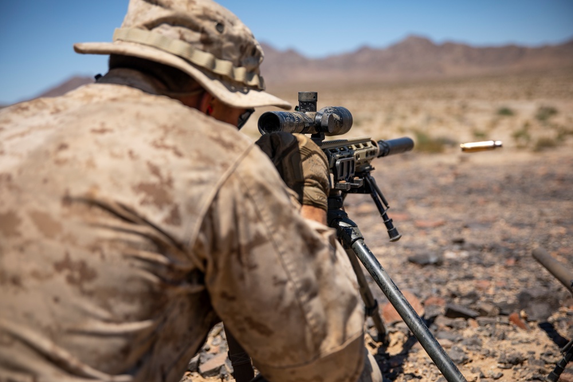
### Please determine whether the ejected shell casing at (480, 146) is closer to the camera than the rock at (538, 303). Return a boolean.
true

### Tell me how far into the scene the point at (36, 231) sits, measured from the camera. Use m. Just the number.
0.794

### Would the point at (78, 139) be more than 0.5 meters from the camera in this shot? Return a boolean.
true

